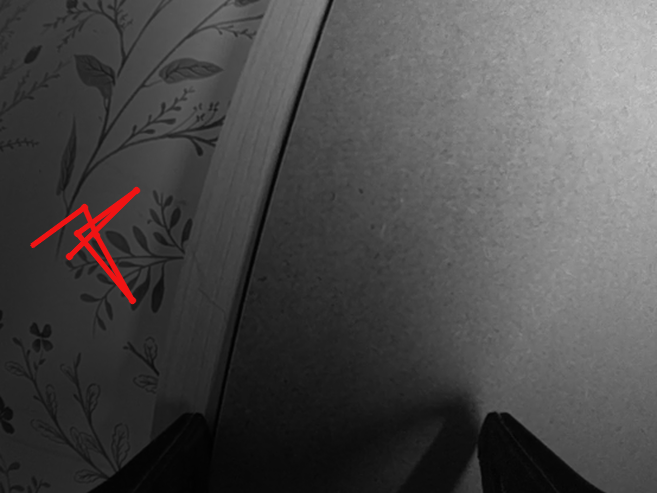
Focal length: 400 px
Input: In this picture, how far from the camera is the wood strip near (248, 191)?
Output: 106 millimeters
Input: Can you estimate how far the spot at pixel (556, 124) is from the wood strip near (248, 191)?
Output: 97 millimeters
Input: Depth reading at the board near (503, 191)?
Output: 109 millimeters
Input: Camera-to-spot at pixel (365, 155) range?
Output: 109 millimeters
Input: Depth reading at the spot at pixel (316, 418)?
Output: 103 millimeters
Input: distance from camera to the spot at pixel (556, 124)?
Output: 112 millimeters
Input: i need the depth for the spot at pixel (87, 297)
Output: 124 millimeters
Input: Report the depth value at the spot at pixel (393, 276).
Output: 106 millimeters
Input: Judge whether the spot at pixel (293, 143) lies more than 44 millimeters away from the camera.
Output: yep
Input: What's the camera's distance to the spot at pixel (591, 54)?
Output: 114 millimeters
